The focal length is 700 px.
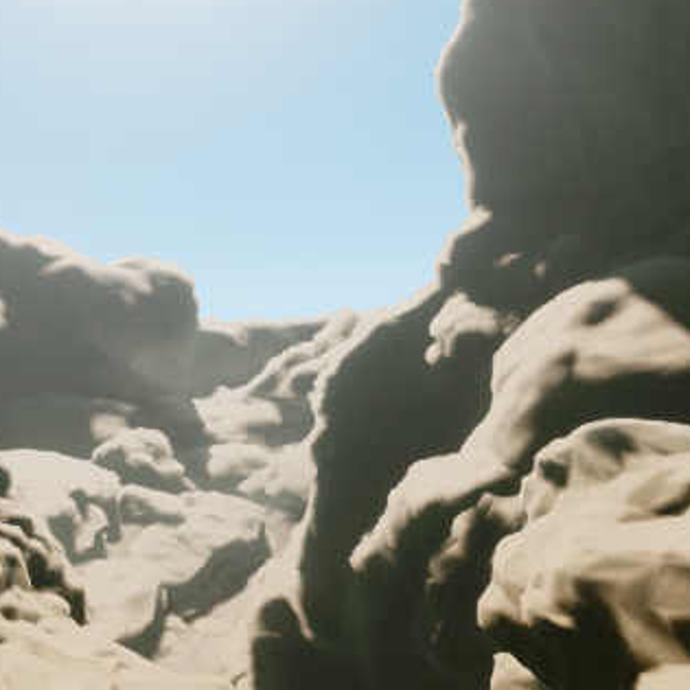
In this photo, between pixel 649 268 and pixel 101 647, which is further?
pixel 649 268

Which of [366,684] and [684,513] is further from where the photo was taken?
[366,684]

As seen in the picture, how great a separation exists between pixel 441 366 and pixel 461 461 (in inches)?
289

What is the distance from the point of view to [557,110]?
3712 cm

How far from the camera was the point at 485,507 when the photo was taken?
24.4 m

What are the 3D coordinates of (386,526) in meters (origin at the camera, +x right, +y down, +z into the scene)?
(1.73, 7.68, 29.01)

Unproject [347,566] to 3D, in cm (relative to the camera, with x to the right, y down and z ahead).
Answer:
(10, 1120, 3472)

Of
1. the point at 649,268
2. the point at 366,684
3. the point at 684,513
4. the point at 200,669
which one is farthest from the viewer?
the point at 200,669

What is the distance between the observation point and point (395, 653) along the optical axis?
97.2 feet

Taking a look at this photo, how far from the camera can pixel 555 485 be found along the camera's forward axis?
1570cm

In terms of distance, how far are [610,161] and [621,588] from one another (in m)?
29.9

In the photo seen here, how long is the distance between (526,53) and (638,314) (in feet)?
63.7

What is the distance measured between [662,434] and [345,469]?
23.3 meters

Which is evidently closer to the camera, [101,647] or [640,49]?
[101,647]

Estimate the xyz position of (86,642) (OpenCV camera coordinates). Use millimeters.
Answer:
(-4505, 5218, 11924)

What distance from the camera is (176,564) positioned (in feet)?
166

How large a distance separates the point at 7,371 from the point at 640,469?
7805 centimetres

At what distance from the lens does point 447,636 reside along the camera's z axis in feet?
79.3

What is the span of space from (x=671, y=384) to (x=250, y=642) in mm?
29317

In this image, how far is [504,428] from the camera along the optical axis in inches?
1031

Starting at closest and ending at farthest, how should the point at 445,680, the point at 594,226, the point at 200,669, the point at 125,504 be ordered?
1. the point at 445,680
2. the point at 594,226
3. the point at 200,669
4. the point at 125,504

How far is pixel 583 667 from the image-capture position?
37.7 feet

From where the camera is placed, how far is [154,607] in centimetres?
4316
